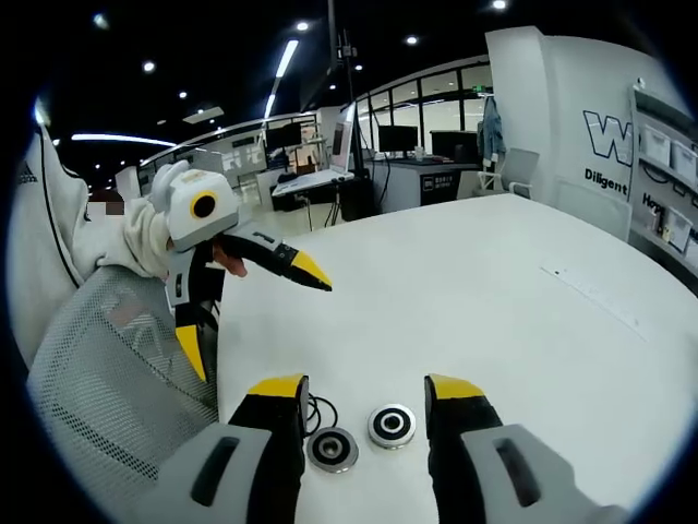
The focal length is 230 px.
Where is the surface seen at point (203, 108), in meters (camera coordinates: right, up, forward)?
(-3.060, 3.125, 2.910)

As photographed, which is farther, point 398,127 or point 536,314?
point 398,127

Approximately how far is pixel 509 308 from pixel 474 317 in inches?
2.51

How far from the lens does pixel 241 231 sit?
8.65 inches

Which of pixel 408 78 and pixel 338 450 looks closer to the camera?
pixel 338 450

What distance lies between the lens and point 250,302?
355 mm

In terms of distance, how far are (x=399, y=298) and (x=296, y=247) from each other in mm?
306

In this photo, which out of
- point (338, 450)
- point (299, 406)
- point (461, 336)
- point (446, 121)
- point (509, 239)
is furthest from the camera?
point (446, 121)

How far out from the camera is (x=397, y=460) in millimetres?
142

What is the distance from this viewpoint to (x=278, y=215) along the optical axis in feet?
10.799

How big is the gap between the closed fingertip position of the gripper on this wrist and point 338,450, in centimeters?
8.7

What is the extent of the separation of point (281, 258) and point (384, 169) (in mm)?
2405

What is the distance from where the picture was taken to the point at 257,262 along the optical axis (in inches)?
9.13

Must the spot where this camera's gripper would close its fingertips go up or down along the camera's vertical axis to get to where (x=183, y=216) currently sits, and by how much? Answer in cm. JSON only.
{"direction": "up", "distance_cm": 10.7}

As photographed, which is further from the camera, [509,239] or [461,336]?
[509,239]

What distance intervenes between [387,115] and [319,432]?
5018mm

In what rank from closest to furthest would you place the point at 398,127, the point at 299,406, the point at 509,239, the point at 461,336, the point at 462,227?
1. the point at 299,406
2. the point at 461,336
3. the point at 509,239
4. the point at 462,227
5. the point at 398,127

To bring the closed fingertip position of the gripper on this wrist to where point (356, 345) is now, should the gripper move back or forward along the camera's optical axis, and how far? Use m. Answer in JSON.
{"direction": "forward", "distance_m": 0.140}

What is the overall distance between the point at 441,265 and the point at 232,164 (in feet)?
17.070

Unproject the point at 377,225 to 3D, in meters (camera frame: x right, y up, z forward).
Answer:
(0.048, 0.114, 0.608)

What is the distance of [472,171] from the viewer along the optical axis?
6.596 feet

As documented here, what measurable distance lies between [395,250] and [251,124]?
17.358 ft

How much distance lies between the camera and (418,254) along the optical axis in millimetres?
448

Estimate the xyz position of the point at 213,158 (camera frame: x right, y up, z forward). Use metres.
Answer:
(-3.189, 2.382, 3.875)

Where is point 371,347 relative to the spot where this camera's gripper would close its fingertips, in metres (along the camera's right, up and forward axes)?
(0.010, -0.032, 0.136)

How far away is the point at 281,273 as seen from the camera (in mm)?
228

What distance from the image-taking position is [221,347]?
0.876ft
